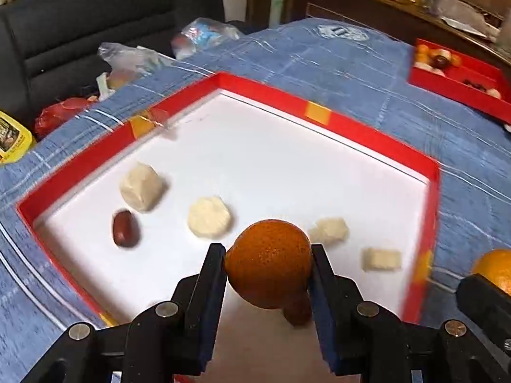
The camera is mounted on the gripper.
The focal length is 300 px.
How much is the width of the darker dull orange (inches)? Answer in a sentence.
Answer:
My estimate is 1.2 inches.
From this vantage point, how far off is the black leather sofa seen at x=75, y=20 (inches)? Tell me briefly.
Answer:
Roughly 30.1 inches.
